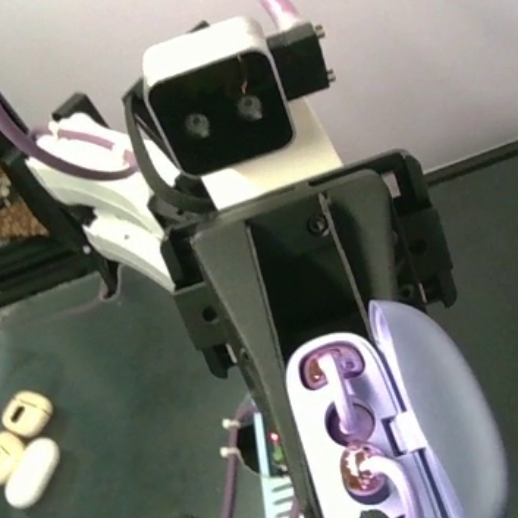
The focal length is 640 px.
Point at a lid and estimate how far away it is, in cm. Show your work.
Pixel: (440, 389)
Edges: (420, 425), (483, 397)
Span in pixels = √((483 - 420)² + (425 - 397)²) = 69 px
Real span ≈ 1.7 cm
Depth = focal length × real span / span in pixels = 640 × 1.7 / 69 = 15.8 cm
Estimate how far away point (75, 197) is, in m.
0.521
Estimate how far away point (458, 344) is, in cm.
59.0
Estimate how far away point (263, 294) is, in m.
0.200
